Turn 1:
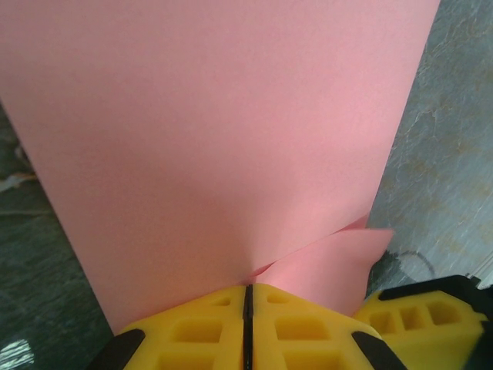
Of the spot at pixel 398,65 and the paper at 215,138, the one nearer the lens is the paper at 215,138.
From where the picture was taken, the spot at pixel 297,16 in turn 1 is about 6.3 centimeters away.
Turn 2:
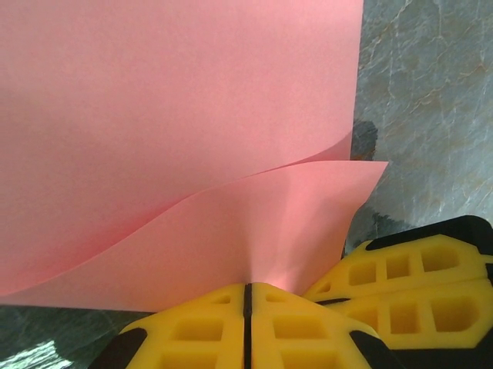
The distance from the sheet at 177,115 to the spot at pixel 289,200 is 4.1 centimeters.
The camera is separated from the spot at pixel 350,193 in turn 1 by 10.7 centimeters.
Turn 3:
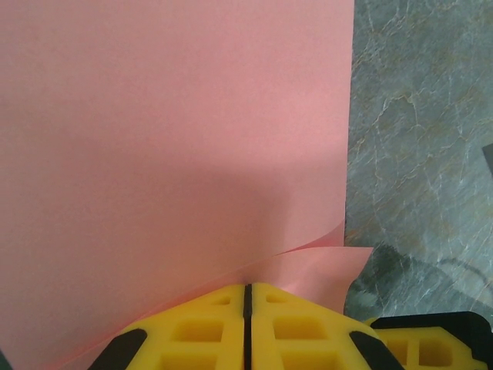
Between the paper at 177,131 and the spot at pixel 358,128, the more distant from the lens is the spot at pixel 358,128.
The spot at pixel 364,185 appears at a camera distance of 11.1 centimeters.
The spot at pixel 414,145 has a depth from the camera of 12.2 centimeters.
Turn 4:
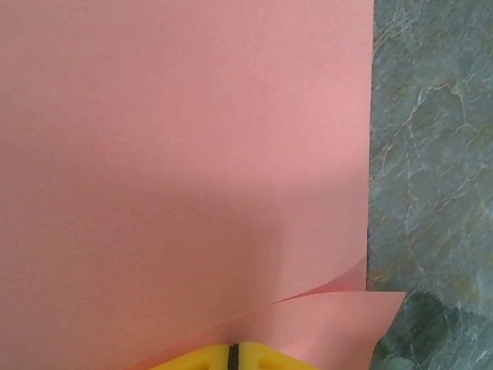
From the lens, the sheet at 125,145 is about 6.7 centimeters away.
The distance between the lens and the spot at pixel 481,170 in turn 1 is 21.3 centimeters.
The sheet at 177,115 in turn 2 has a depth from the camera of 6.1 centimeters.
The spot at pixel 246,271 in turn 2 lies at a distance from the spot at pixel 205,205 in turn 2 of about 2.8 centimeters.
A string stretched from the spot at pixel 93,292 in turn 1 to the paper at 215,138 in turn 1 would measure 4.0 centimeters.
